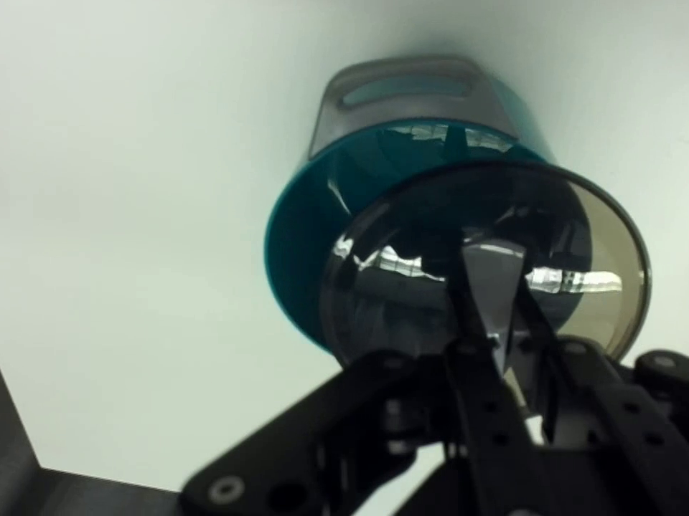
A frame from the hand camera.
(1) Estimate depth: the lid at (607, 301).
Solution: 163 mm.
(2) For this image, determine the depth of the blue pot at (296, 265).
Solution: 180 mm.
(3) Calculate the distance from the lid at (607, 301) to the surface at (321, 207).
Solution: 97 mm.
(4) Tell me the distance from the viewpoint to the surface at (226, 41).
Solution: 225 mm.
